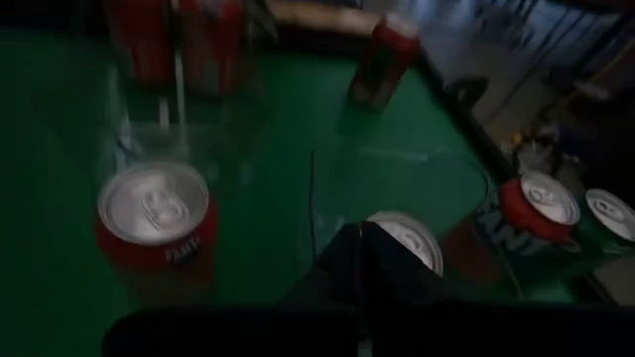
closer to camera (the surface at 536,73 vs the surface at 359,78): The surface at 359,78
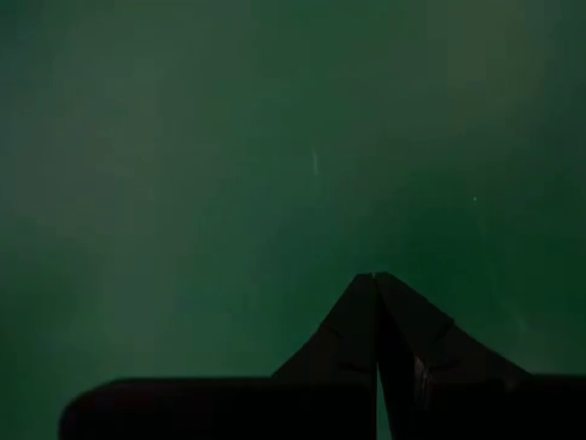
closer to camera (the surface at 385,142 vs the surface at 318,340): The surface at 318,340
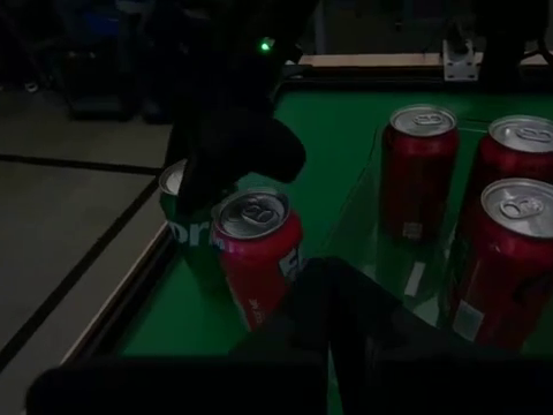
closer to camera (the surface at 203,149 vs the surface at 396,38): The surface at 203,149
